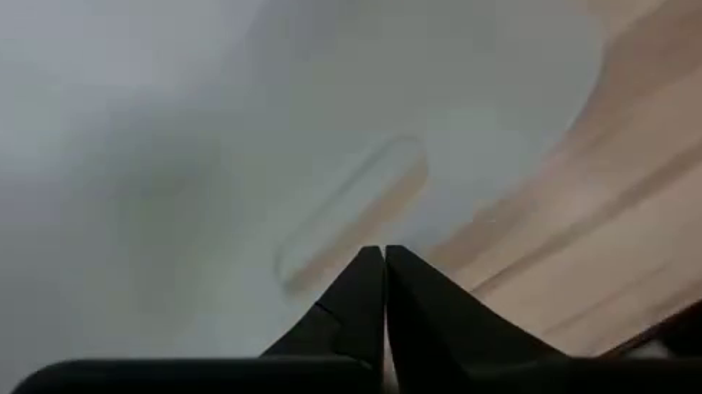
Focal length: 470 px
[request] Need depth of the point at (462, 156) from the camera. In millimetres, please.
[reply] About 238 millimetres
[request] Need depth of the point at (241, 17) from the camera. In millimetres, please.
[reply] About 182 millimetres
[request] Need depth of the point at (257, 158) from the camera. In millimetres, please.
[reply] About 219 millimetres
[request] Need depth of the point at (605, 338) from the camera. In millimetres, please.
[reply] About 352 millimetres
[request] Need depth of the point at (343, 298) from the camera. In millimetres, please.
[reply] About 77 millimetres
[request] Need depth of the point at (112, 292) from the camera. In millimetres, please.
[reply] About 251 millimetres
